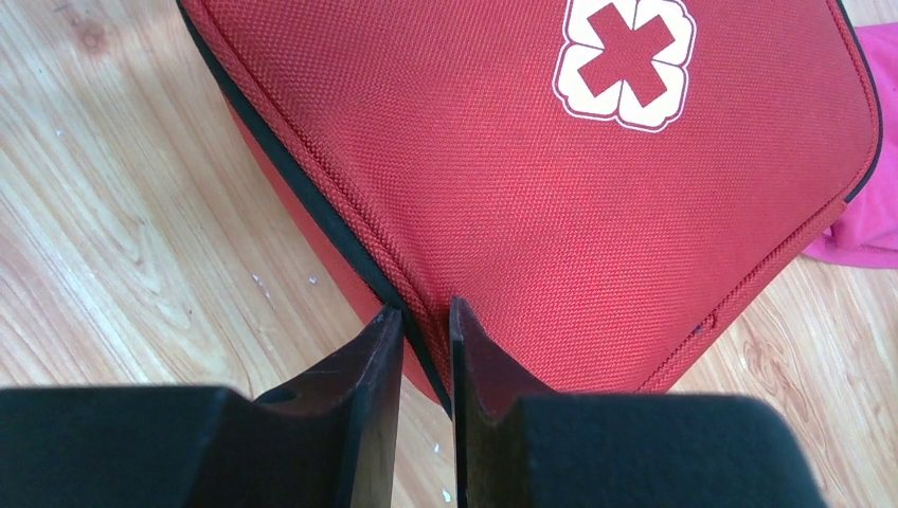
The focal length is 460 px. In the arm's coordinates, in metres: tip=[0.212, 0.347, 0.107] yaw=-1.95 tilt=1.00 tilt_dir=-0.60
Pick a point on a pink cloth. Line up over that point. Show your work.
Pink cloth: at (859, 243)
Where the gripper would land: (426, 310)
Offset right in the picture ≈ 0.334 m
Offset up in the picture ≈ 0.042 m
Picture right, in the arm's axes = (cos(yaw), sin(yaw)) = (cos(-1.95), sin(-1.95)) = (-0.370, -0.929)
Picture up, in the arm's axes = (-sin(yaw), cos(yaw)) = (0.929, -0.370)
Move = offset right × picture right + offset up × picture up = 0.334 × (-0.370, -0.929) + 0.042 × (0.929, -0.370) = (-0.085, -0.326) m
Target = tip + move = (0.212, 0.347) + (-0.085, -0.326) = (0.127, 0.021) m
Length of the move = √((-0.085)² + (-0.326)²) = 0.337 m
Lined up already (within 0.02 m)? 0.337 ≥ 0.02, so no
